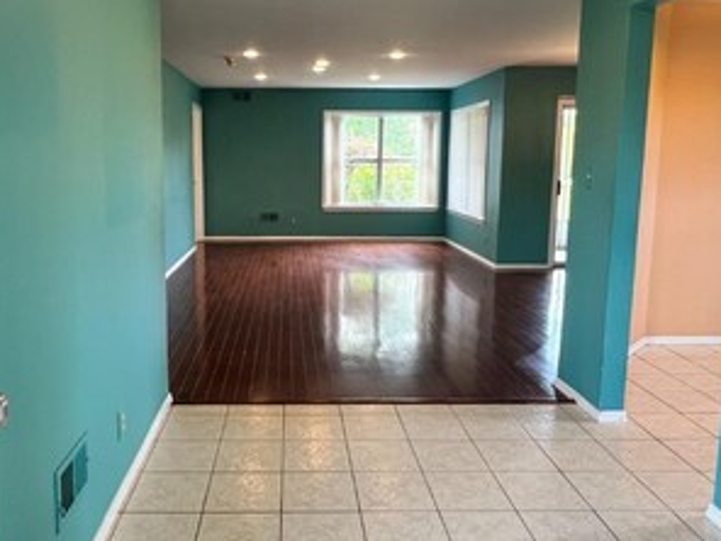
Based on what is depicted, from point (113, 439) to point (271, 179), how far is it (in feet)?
24.4

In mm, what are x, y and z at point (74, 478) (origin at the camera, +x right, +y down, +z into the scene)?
(-891, 639, 1886)

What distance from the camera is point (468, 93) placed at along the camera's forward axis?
28.7 ft

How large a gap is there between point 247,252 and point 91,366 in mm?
6608

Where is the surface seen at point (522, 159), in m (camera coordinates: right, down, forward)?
(1.85, -1.32, 7.61)

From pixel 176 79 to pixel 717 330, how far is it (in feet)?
19.9

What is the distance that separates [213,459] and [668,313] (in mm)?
3539

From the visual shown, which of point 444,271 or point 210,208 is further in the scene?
point 210,208

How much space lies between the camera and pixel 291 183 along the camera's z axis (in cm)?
954

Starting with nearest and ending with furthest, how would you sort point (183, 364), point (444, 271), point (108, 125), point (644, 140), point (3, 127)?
point (3, 127) < point (108, 125) < point (644, 140) < point (183, 364) < point (444, 271)

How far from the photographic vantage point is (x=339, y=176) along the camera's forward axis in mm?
9722

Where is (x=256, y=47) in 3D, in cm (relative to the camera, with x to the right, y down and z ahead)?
(-102, -214, 590)

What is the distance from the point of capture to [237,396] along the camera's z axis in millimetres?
3589

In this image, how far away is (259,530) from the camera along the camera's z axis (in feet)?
7.63

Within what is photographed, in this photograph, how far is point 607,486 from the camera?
111 inches

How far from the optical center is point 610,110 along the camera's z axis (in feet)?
11.0

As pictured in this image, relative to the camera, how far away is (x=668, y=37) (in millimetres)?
4279

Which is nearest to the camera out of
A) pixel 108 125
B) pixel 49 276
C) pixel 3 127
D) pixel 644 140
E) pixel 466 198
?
pixel 3 127

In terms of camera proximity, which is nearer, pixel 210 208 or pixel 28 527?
pixel 28 527

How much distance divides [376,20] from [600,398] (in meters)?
3.14

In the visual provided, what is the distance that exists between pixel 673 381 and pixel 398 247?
5495 mm

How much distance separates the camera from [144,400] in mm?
2858

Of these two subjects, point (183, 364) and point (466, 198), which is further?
point (466, 198)
